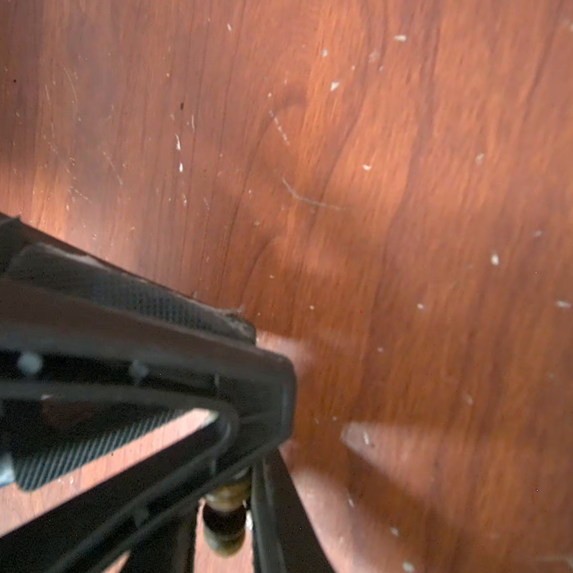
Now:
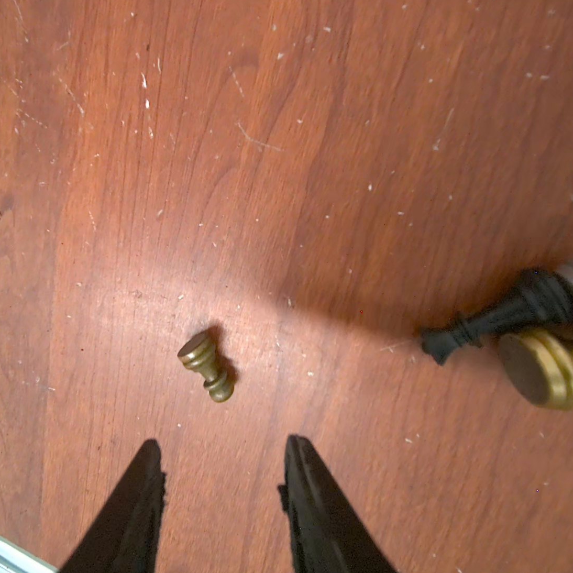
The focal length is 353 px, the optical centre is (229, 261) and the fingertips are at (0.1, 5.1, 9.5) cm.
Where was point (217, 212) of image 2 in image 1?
[259, 295]
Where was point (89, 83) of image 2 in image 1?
[128, 152]
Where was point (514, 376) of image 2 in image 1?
out of view
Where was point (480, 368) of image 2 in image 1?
out of view
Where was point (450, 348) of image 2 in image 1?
out of view
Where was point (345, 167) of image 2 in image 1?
[446, 228]
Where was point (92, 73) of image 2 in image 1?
[131, 142]
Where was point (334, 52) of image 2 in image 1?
[414, 66]
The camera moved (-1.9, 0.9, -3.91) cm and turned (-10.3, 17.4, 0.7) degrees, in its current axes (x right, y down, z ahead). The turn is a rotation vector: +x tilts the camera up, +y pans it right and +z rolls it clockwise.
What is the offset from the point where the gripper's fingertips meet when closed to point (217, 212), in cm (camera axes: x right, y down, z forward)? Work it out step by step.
Match in image 1: (259, 295)
Lens distortion: small
Without the rotation = (259, 295) rotated by (10.3, -17.4, -0.7) degrees = (150, 231)
Parallax in x = 150 − 217 = -67 px
Pixels from centre = 150 − 229 = -79 px
Depth = (focal length × move right − pixels from centre × move ahead) / parallax = (353 × (-1.9) − (-79) × (-3.91)) / (-67) = (-670.7 − 308.89) / (-67) = -979.59 / (-67) = 14.6 cm
Right of the camera = (x − centre x) × depth / focal length = (217 − 229) × 14.6 / 353 = -0.5 cm
Down from the camera = (y − centre y) × depth / focal length = (212 − 261) × 14.6 / 353 = -2.0 cm
Offset = (right, down, depth) − fingertips = (-0.5, -2.0, 14.6) − (0.1, 5.1, 9.5) = (-0.6, -7.1, 5.1) cm
Would the fingertips close on that exact spot? no
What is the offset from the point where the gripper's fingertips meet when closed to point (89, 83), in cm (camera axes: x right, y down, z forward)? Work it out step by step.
Match in image 1: (128, 152)
Lens distortion: small
Without the rotation = (128, 152) rotated by (10.3, -17.4, -0.7) degrees = (-22, 55)
Parallax in x = -22 − 89 = -111 px
Pixels from centre = -22 − 229 = -251 px
Depth = (focal length × move right − pixels from centre × move ahead) / parallax = (353 × (-1.9) − (-251) × (-3.91)) / (-111) = (-670.7 − 981.41) / (-111) = -1652.11 / (-111) = 14.9 cm
Right of the camera ≈ -5.9 cm
Down from the camera ≈ -7.0 cm
Offset = (right, down, depth) − fingertips = (-5.9, -7.0, 14.9) − (0.1, 5.1, 9.5) = (-6.0, -12.1, 5.4) cm
Would the fingertips close on that exact spot? no
